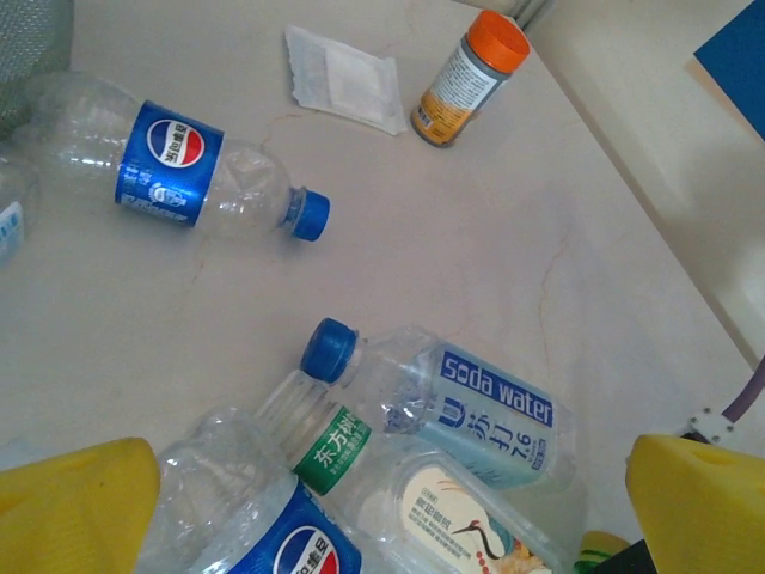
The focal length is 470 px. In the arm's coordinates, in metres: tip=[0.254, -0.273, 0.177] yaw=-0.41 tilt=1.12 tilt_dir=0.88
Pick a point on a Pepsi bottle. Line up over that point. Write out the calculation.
Pepsi bottle: pixel (181, 168)
Where the gripper would land: (249, 526)
Offset right in the image ~ -0.060 m
Offset up in the image ~ 0.159 m
Image right, in the arm's axes = (cos(yaw), sin(yaw)) = (cos(-0.41), sin(-0.41)) = (0.917, -0.399)
Image up, in the arm's axes = (-sin(yaw), cos(yaw)) = (0.399, 0.917)
Move = offset right * image right + offset up * image up = -0.060 * (0.917, -0.399) + 0.159 * (0.399, 0.917) = (0.008, 0.170) m
New position = tip + move = (0.254, -0.273) + (0.008, 0.170) = (0.262, -0.103) m
Length of the move = sqrt(0.008**2 + 0.170**2) = 0.170 m
Lined up before the move (within 0.02 m)? 0.170 >= 0.02, so no
